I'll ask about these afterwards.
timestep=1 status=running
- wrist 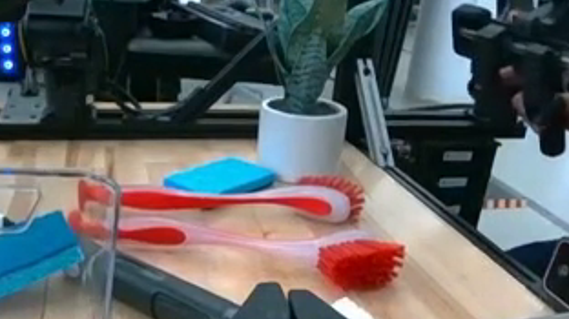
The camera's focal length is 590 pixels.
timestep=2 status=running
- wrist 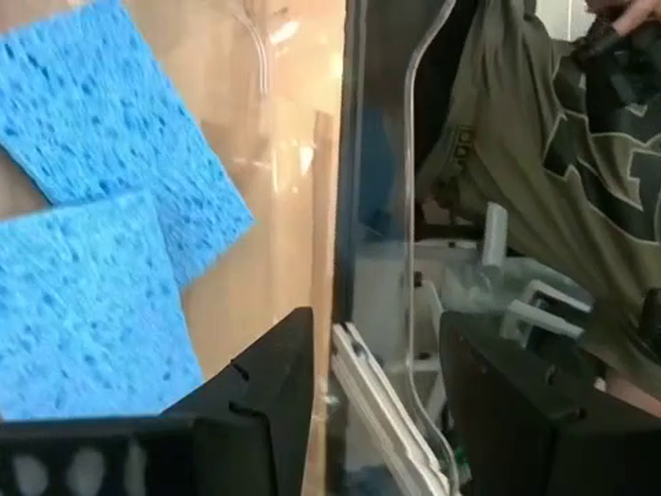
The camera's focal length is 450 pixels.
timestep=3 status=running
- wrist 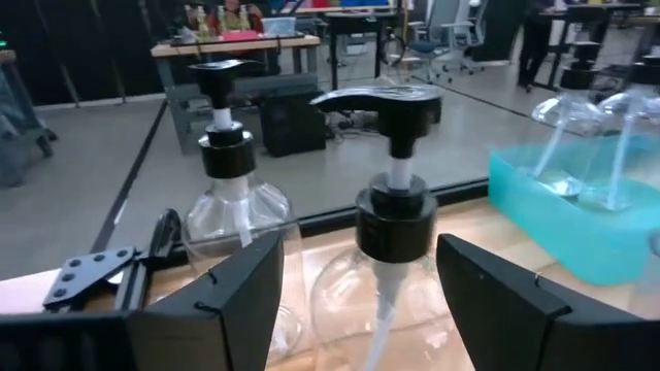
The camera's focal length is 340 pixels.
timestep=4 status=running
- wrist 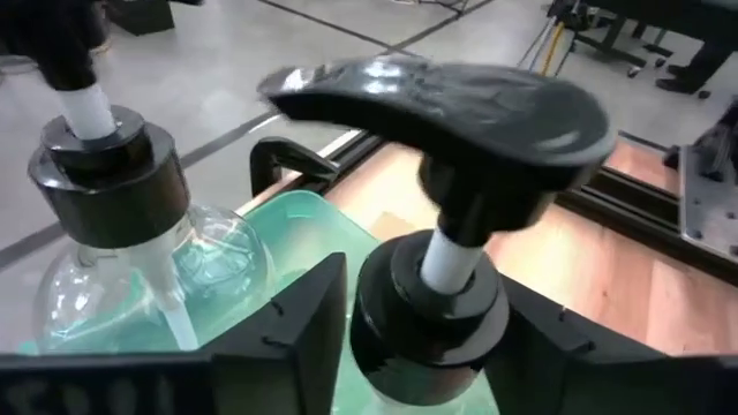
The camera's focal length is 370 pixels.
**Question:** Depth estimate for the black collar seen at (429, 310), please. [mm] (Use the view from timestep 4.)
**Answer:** 72 mm

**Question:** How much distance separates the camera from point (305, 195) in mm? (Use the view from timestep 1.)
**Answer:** 588 mm

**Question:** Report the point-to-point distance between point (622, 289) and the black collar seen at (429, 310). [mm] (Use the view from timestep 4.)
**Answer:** 362 mm

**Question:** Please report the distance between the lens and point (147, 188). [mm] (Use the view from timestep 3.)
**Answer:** 2266 mm

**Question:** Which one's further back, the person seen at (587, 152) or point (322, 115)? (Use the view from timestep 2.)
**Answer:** The person seen at (587, 152)

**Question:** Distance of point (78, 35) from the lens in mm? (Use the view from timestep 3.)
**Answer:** 3562 mm

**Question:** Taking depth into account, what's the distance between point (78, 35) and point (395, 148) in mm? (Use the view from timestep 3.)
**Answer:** 4710 mm

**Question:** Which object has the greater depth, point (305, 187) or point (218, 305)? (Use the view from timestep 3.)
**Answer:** Point (305, 187)

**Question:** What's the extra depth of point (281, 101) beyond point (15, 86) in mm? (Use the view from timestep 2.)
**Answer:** 106 mm

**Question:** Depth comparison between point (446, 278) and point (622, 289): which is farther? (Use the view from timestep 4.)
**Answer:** Point (622, 289)

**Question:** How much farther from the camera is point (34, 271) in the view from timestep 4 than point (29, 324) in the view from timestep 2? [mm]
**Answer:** 1107 mm

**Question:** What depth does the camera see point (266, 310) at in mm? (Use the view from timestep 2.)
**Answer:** 239 mm

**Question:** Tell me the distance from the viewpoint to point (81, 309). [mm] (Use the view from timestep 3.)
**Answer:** 295 mm

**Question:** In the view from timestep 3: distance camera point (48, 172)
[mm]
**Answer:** 2560 mm

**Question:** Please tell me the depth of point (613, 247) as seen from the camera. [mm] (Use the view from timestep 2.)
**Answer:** 585 mm

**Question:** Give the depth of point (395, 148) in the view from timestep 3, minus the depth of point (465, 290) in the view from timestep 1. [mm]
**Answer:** -354 mm

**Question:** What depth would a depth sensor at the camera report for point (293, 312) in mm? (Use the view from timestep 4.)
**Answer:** 72 mm

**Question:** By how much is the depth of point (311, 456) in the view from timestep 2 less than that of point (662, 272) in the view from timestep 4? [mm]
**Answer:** 116 mm

